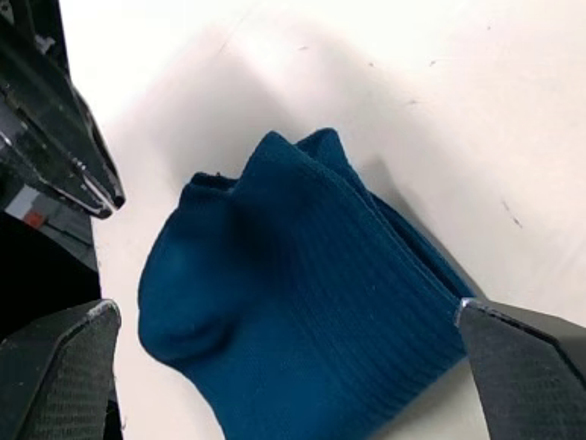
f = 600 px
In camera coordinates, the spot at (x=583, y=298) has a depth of 155 mm.
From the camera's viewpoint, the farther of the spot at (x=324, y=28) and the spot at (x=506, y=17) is the spot at (x=324, y=28).
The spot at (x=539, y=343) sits 79 mm from the camera.
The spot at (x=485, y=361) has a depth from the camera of 98 mm.
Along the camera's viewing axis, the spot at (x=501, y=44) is 210 mm out.
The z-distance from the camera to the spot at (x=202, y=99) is 317 mm.
